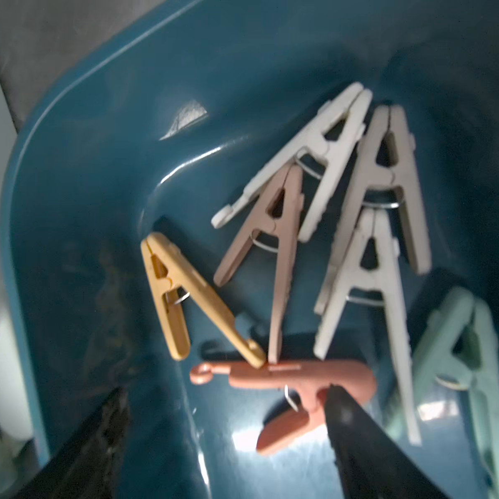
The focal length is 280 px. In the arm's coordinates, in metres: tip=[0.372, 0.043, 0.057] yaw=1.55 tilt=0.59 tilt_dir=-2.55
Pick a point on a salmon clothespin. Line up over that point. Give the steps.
Salmon clothespin: pixel (297, 381)
Where the gripper would land: (249, 364)
Gap right in the image ≈ 0.021 m
Gap up in the image ≈ -0.004 m
Image right, in the arm's axes = (cos(yaw), sin(yaw)) = (cos(1.55), sin(1.55)) = (0.021, 1.000)
Image up, in the arm's axes = (-sin(yaw), cos(yaw)) = (-1.000, 0.021)
Move = gap right · image right + gap up · image up = 0.021 · (0.021, 1.000) + (-0.004) · (-1.000, 0.021) = (0.004, 0.021) m
Goal = tip + move = (0.372, 0.043) + (0.004, 0.021) = (0.376, 0.064) m
Length of the move = √(0.004² + 0.021²) = 0.021 m
Lined up to begin with (within 0.02 m)? 0.021 ≥ 0.02, so no
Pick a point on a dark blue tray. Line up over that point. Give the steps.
Dark blue tray: pixel (76, 181)
Where the gripper would land: (249, 364)
Gap right in the image ≈ -0.064 m
Gap up in the image ≈ 0.075 m
Image right, in the arm's axes = (cos(yaw), sin(yaw)) = (cos(1.55), sin(1.55)) = (0.021, 1.000)
Image up, in the arm's axes = (-sin(yaw), cos(yaw)) = (-1.000, 0.021)
Move = gap right · image right + gap up · image up = -0.064 · (0.021, 1.000) + 0.075 · (-1.000, 0.021) = (-0.076, -0.062) m
Goal = tip + move = (0.372, 0.043) + (-0.076, -0.062) = (0.296, -0.019) m
Length of the move = √((-0.076)² + (-0.062)²) = 0.098 m
Lined up to begin with (within 0.02 m)? 0.098 ≥ 0.02, so no
